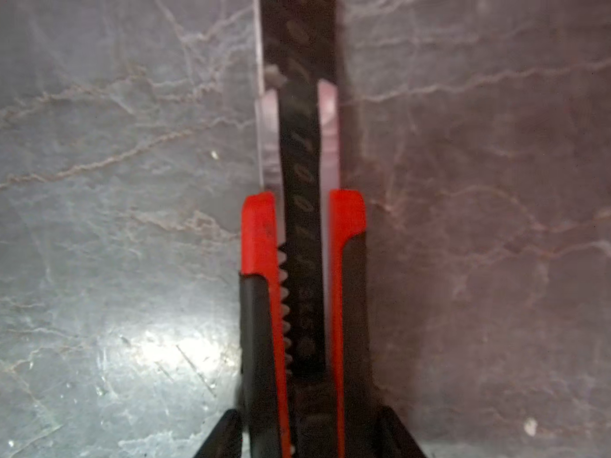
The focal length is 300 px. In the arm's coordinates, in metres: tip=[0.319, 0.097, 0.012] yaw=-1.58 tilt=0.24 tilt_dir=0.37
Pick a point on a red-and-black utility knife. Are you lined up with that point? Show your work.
Red-and-black utility knife: pixel (336, 455)
Spot straight below the gripper: (300, 421)
Error right in the image ≈ 0.012 m
Error up in the image ≈ 0.004 m
Image right, in the arm's axes = (cos(yaw), sin(yaw)) = (cos(-1.58), sin(-1.58)) = (-0.009, -1.000)
Image up, in the arm's axes = (-sin(yaw), cos(yaw)) = (1.000, -0.009)
Move = error right × image right + error up × image up = 0.012 × (-0.009, -1.000) + 0.004 × (1.000, -0.009) = (0.004, -0.012) m
Goal = tip + move = (0.319, 0.097) + (0.004, -0.012) = (0.323, 0.085) m
Distance to move = √(0.004² + (-0.012)²) = 0.013 m
Lined up (within 0.02 m)? 0.013 < 0.02, so yes
